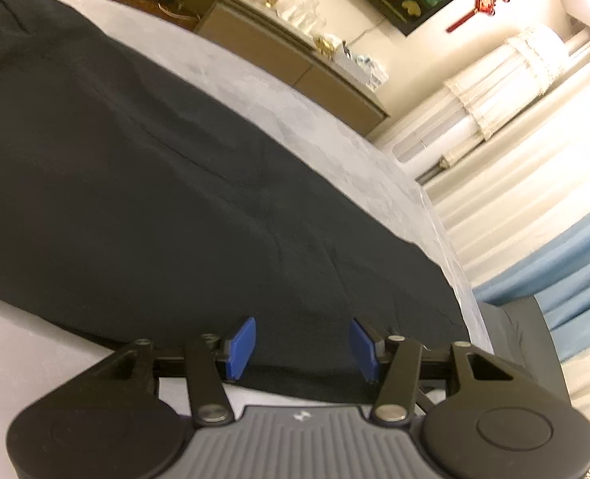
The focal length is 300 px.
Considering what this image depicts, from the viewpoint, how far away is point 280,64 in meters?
1.32

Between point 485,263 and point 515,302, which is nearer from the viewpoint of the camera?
point 515,302

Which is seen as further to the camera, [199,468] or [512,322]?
[512,322]

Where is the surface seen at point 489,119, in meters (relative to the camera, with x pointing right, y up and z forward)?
(1.262, 0.814, 1.572)

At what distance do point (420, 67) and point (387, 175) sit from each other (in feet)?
5.51

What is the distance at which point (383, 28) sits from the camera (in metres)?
1.49

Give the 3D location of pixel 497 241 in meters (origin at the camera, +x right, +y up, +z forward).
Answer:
(1.363, 0.005, 1.710)

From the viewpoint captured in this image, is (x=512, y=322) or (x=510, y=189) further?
(x=510, y=189)

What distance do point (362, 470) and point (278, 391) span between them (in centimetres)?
13.4

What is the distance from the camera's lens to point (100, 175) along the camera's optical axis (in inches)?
6.51

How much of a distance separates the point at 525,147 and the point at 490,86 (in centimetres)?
49.5

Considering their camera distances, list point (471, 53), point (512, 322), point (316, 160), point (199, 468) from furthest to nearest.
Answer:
point (471, 53), point (512, 322), point (316, 160), point (199, 468)

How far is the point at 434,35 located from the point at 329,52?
0.77 m

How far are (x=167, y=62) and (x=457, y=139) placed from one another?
200.6cm

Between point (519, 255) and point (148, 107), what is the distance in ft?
6.88

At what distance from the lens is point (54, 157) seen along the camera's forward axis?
0.472 feet

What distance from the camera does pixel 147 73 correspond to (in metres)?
0.25

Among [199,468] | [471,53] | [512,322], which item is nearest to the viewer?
[199,468]

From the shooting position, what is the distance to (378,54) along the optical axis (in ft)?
5.43

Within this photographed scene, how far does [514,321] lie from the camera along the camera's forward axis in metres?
1.25

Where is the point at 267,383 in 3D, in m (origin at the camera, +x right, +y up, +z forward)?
(-0.017, -0.085, 0.165)

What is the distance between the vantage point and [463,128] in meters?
1.71

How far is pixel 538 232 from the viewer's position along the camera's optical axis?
1489 mm
